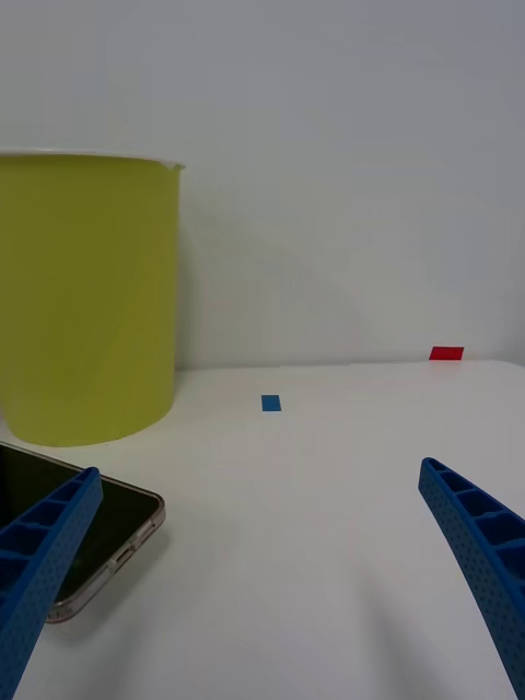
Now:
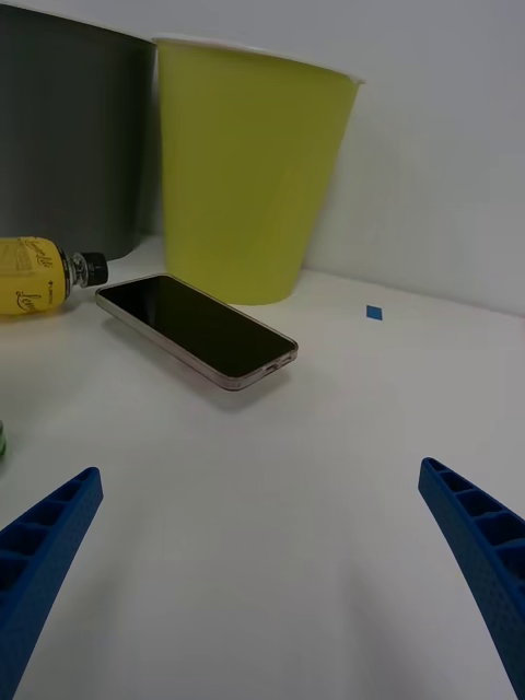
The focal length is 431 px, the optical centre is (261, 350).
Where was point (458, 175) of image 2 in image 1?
[319, 238]
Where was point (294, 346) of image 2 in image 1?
[158, 502]
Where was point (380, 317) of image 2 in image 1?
[278, 407]
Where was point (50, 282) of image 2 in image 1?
out of view
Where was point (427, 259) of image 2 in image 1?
[313, 328]
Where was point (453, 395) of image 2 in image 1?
[379, 492]
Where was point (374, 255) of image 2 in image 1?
[258, 336]
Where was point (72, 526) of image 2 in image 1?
on the gripper
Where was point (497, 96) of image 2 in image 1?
[331, 158]
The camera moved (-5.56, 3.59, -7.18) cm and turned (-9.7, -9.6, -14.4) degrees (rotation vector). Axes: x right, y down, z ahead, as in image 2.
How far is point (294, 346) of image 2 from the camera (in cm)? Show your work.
Match in image 1: (158, 502)
Lens distortion: small
Without the rotation = (158, 502) rotated by (9.7, 9.6, 14.4) degrees = (211, 402)
Disparity in x = 211 - 294 = -83 px
Pixels from centre = 211 - 261 = -50 px
Depth = (focal length * move right - pixels from centre * move ahead) / disparity = (431 * (-5.56) - (-50) * (-7.18)) / (-83) = (-2396.36 - 359) / (-83) = -2755.36 / (-83) = 33.2 cm
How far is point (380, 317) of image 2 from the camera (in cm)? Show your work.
Match in image 1: (278, 407)
Lens distortion: small
Without the rotation = (278, 407) rotated by (9.7, 9.6, 14.4) degrees = (345, 346)
Disparity in x = 345 - 380 = -35 px
Pixels from centre = 345 - 261 = 84 px
Depth = (focal length * move right - pixels from centre * move ahead) / disparity = (431 * (-5.56) - 84 * (-7.18)) / (-35) = (-2396.36 - (-603.12)) / (-35) = -1793.24 / (-35) = 51.2 cm
